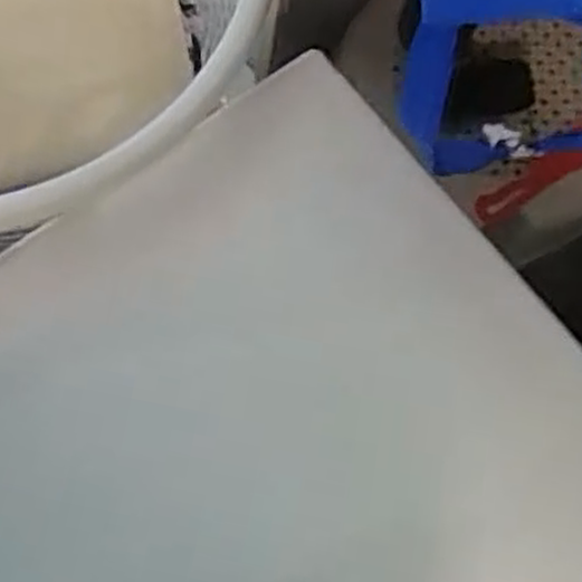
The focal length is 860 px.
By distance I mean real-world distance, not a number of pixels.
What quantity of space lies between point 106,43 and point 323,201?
259 millimetres

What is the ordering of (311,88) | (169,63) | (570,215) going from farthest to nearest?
(570,215) → (169,63) → (311,88)

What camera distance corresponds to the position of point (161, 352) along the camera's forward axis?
0.591 m

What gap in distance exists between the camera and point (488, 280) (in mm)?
590

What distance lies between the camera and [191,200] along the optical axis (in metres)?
0.594

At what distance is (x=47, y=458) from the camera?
0.583m

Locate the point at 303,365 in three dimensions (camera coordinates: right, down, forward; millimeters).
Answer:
(8, 51, 595)

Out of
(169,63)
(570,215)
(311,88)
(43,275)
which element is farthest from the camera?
(570,215)

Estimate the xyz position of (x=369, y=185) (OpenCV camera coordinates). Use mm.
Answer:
(55, -74, 609)

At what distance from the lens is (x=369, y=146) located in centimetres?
61.6

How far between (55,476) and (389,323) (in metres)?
0.252

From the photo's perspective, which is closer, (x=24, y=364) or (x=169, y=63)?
(x=24, y=364)

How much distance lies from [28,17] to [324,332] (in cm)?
38.1

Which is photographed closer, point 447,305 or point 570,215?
point 447,305

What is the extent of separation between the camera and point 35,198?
1.813 ft

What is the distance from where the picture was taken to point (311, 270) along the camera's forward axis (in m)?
0.598

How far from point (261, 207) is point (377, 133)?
0.100 m

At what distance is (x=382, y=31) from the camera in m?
0.882

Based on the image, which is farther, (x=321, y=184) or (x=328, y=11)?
(x=328, y=11)

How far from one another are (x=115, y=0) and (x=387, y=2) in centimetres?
29.2

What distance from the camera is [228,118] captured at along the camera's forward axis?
613mm

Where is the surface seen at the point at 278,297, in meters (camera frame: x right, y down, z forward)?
(-0.009, 0.005, 0.595)

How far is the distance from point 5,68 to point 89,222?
21.8 centimetres
